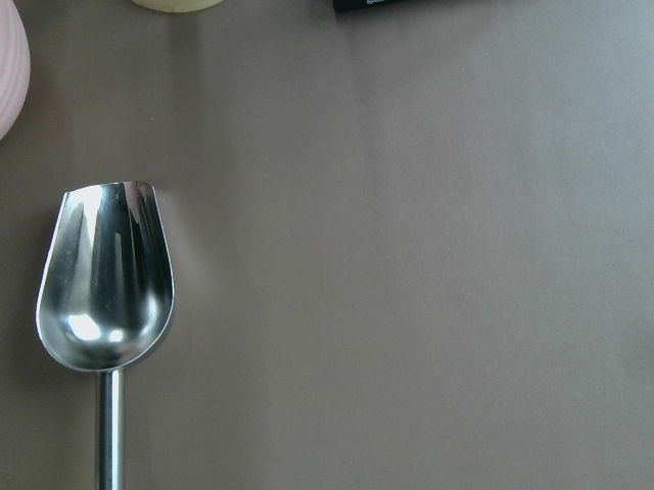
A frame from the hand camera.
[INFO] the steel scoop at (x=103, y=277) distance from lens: 36cm
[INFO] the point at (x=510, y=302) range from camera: 38cm
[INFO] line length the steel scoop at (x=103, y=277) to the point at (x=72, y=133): 13cm
